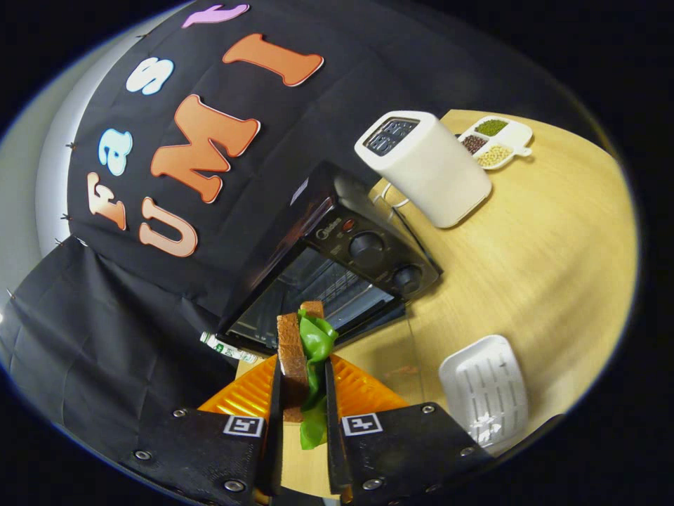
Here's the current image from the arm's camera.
Q1. Roughly how far is the spot at (379, 305) from the sandwich near (301, 358) in the actual scene? (Unit: millimeters)
A1. 214 millimeters

Q2. Looking at this photo, what's the depth of the spot at (379, 305)? (Unit: millimeters)
A2. 312 millimeters

Q3. Need depth of the spot at (245, 370) from the camera. (Unit: millimeters)
A3. 584 millimeters

Q4. How much is the distance from the spot at (377, 301) to the spot at (245, 370)? (Unit: millimeters)
A4. 546 millimeters

Q5. what is distance of the spot at (291, 374) to the camera
(Unit: millimeters)
A5. 104 millimeters

Q6. From where this photo was taken, how far away is the sandwich near (301, 358)? (Unit: millimeters)
A6. 114 millimeters

